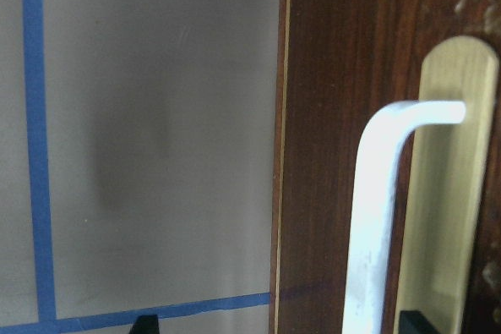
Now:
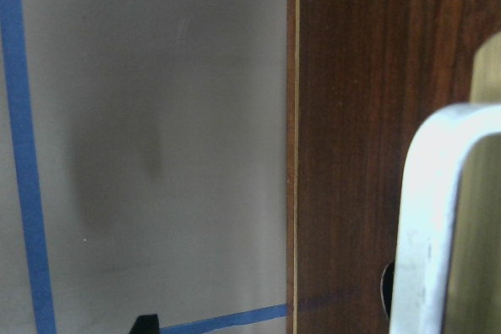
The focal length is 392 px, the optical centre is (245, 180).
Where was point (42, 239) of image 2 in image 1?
[48, 218]
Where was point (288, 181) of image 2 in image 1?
[274, 177]
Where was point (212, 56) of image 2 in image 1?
[209, 60]
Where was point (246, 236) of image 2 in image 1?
[234, 226]
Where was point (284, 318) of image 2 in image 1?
[267, 306]
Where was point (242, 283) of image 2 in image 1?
[228, 270]
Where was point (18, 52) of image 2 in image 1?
[36, 50]
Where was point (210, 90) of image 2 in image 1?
[206, 91]
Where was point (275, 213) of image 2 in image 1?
[262, 207]
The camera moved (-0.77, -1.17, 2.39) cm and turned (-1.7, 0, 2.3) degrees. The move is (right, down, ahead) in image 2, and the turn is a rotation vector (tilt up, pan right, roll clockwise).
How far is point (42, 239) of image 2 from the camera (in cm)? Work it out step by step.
Match in image 1: (48, 218)
Lens distortion: small
Without the rotation = (48, 218) rotated by (1.7, 0, -2.3) degrees = (50, 214)
Parallax in y = 214 - 239 = -25 px
Pixels from centre = 214 - 180 = 34 px
Depth = (focal length * move down - pixels from centre * move ahead) / parallax = (392 * (-1.17) - 34 * 2.39) / (-25) = (-458.64 - 81.26) / (-25) = -539.9 / (-25) = 21.6 cm
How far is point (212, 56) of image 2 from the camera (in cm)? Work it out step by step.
Match in image 1: (209, 60)
Lens distortion: small
Without the rotation = (209, 60) rotated by (1.7, 0, -2.3) degrees = (204, 49)
Parallax in x = 204 - 212 = -8 px, too small to triangulate
Depth by eye: about 22.9 cm
